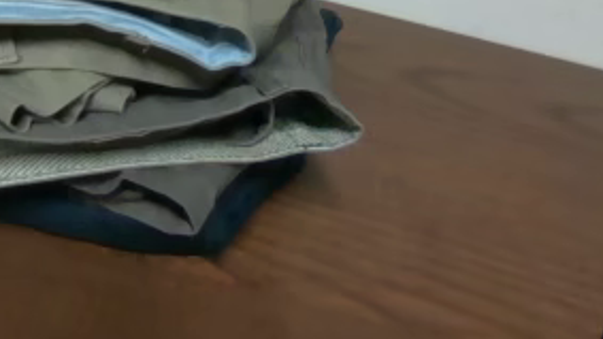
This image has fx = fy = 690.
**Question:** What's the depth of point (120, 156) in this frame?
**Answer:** 28.8cm

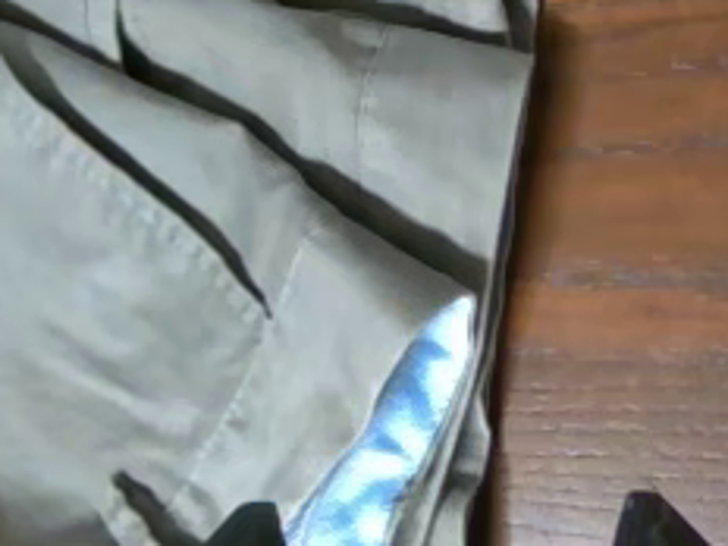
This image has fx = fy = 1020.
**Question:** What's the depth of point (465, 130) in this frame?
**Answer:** 22.8cm

